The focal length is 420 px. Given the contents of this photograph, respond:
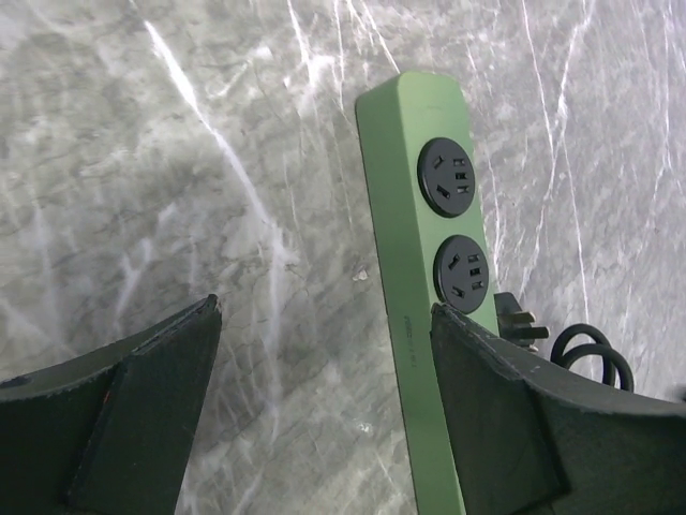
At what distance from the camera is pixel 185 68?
15.6 cm

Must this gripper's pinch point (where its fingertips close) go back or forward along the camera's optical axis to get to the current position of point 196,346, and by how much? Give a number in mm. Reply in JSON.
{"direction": "back", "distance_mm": 24}

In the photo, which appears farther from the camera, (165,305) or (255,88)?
(255,88)

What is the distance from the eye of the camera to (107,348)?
0.315 ft

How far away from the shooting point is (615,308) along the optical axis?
0.344m

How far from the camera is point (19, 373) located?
122mm

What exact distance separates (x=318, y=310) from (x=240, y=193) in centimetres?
5.9

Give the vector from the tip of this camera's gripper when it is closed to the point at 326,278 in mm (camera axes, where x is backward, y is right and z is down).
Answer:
(-36, -1, -10)

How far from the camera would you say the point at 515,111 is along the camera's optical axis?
0.913ft

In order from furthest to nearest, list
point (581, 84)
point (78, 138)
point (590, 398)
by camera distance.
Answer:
point (581, 84) > point (78, 138) > point (590, 398)

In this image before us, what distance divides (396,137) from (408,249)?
0.161ft

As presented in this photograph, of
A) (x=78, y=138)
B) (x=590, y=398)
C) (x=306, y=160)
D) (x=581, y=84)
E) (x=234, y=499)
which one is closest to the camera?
(x=590, y=398)

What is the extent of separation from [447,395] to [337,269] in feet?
0.263

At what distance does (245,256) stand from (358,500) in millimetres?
120

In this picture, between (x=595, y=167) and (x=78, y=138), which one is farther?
(x=595, y=167)

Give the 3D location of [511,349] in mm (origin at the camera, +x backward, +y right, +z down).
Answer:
(-99, 41, 21)

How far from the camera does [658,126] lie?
0.427 meters

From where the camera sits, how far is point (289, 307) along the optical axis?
174 mm

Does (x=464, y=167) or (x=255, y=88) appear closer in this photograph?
(x=255, y=88)

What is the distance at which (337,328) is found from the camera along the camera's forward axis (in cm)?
18.7

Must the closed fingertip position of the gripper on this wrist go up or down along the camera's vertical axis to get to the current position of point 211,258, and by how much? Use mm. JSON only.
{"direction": "up", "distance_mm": 18}

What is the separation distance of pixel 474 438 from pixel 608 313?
11.73 inches

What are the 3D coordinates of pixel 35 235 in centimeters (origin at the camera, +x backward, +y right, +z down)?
(-12.7, -9.3, -0.8)

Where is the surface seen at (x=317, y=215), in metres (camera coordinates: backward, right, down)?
(-0.185, -0.010, -0.020)

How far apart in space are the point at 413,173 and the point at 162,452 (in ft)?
0.452

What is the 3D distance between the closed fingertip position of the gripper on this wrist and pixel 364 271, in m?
0.053

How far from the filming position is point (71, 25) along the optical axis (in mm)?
135
